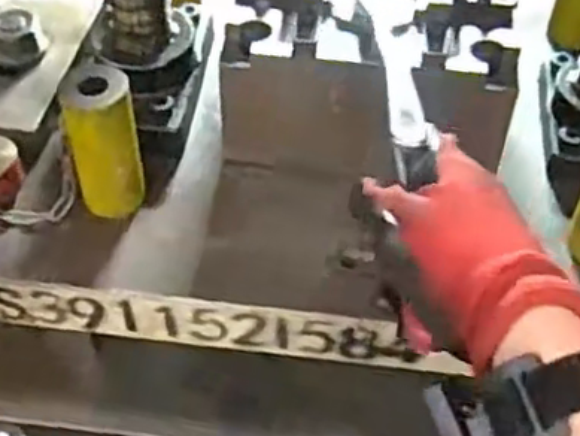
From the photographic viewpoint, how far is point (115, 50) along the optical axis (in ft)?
2.01

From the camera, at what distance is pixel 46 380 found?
2.186 ft

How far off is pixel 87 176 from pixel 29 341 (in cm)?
17.0

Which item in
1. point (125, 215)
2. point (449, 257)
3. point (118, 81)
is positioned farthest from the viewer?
point (125, 215)

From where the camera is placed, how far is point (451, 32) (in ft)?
1.79

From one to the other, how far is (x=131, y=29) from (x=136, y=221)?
0.13 m

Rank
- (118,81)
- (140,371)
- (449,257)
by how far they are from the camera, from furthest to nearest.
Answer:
(140,371) → (118,81) → (449,257)

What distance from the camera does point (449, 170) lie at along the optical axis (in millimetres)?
407

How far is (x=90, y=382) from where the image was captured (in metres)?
0.68

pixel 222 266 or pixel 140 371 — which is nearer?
pixel 222 266

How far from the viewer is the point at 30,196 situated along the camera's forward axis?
1.944 feet

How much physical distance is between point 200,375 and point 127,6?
27.2cm

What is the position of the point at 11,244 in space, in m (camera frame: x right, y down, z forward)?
(-0.173, 0.016, 0.558)

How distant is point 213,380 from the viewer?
0.67m

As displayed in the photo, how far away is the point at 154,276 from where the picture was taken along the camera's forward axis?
1.790 feet

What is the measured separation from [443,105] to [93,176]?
0.709 ft

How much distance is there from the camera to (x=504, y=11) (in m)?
0.56

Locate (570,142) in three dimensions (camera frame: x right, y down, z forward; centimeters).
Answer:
(18.5, -5.0, 59.6)

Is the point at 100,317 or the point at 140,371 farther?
the point at 140,371

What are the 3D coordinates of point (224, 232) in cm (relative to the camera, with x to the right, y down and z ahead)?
(-4.1, 0.9, 56.9)

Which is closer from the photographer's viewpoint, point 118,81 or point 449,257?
point 449,257
